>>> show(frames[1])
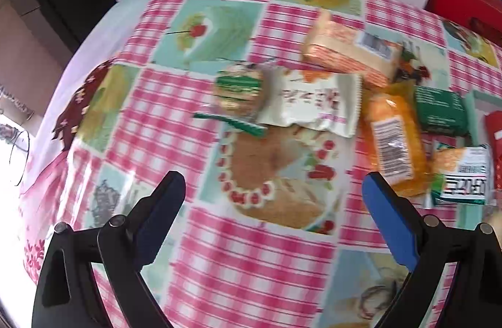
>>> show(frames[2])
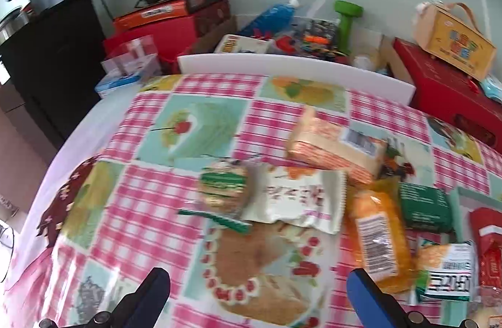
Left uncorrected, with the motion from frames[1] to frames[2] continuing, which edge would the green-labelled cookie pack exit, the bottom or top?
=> bottom
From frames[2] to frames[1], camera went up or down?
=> down
